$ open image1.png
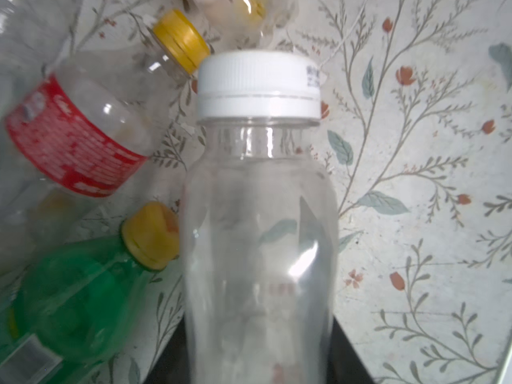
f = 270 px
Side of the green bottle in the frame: left.
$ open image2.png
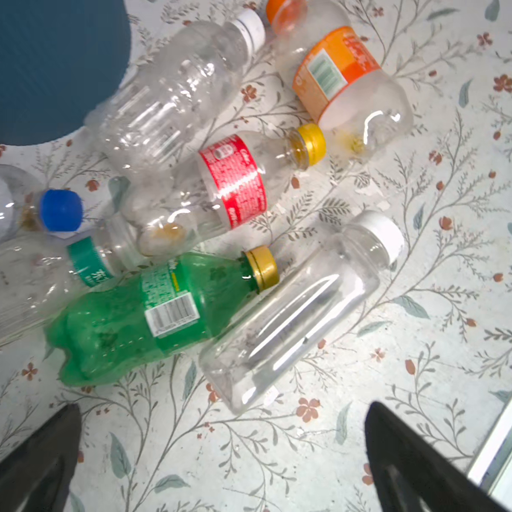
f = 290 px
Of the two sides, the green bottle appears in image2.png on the left.
